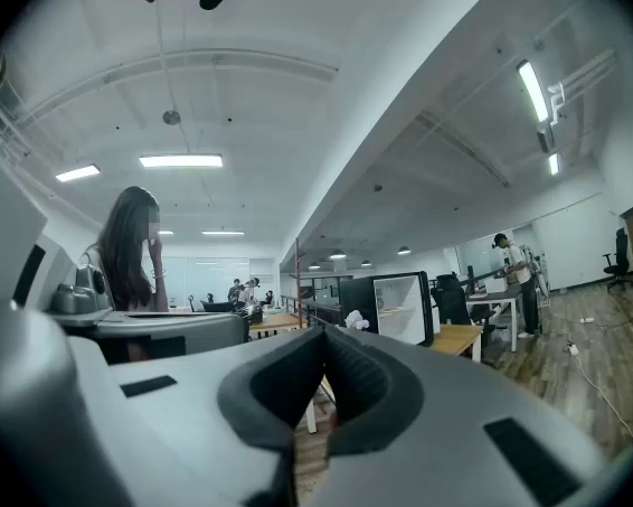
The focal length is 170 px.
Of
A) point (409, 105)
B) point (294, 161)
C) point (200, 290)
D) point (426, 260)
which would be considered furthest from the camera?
point (426, 260)

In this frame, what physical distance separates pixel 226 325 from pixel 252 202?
4.106 meters

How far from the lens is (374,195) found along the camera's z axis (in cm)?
370.0

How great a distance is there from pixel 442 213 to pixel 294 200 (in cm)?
457.4

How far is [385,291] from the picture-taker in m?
1.070

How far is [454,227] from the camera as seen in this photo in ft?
14.939

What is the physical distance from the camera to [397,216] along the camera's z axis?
471.0cm

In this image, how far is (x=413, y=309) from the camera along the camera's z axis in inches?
37.47

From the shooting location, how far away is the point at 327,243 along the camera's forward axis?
18.923 ft

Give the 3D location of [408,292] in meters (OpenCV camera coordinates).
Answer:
(0.595, 0.259, 0.994)

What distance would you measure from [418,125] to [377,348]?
3.017 meters

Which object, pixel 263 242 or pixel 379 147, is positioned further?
pixel 263 242

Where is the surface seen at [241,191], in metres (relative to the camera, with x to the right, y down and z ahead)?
(-1.645, -1.316, 3.365)

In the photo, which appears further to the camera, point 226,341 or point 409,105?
point 409,105

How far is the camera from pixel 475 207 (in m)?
3.831

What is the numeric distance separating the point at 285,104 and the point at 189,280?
5.224m

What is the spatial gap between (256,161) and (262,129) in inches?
26.38

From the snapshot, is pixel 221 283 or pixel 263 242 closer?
pixel 221 283

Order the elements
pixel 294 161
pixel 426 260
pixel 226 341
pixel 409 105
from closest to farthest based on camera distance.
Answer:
pixel 226 341, pixel 409 105, pixel 294 161, pixel 426 260

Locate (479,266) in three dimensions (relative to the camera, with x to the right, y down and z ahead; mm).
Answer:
(4928, 468, 3866)

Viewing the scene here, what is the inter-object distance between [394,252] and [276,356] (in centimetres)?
632.6

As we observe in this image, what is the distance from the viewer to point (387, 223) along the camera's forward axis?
16.242 ft

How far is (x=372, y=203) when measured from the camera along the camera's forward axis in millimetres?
4015
